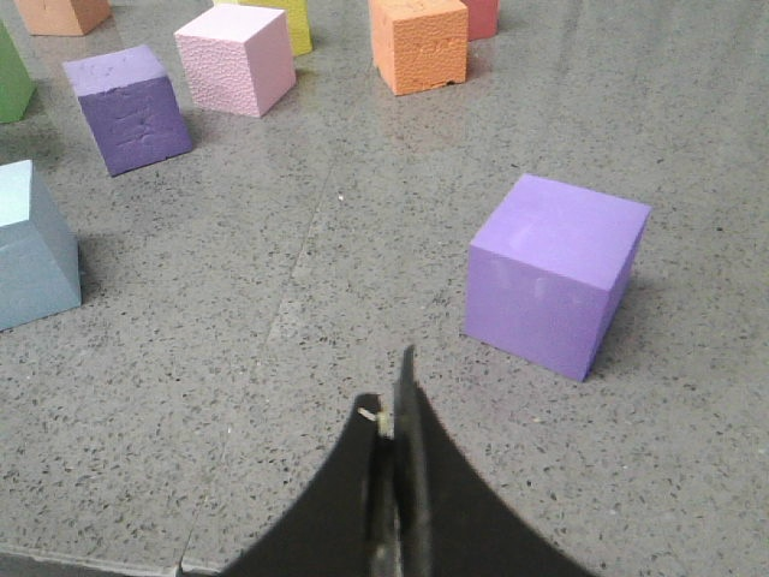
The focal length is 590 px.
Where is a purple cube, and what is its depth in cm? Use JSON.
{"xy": [554, 251], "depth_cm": 24.4}
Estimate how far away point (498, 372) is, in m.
0.28
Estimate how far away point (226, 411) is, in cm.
26.8
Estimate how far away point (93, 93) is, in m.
0.38
